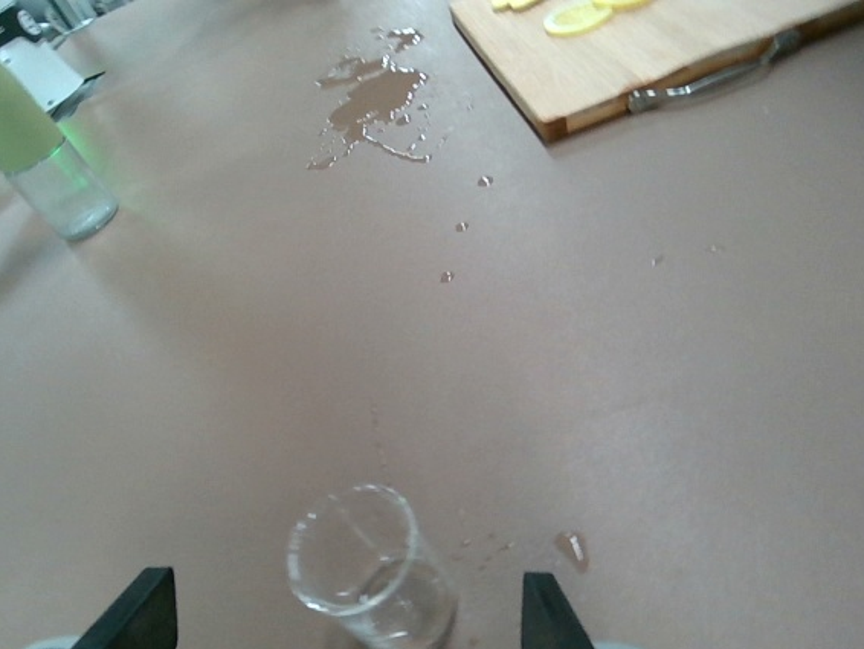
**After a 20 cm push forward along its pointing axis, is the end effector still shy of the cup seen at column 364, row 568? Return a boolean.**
False

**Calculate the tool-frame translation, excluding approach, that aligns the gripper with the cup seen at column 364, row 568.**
Left by 0.1 cm; down by 4.0 cm

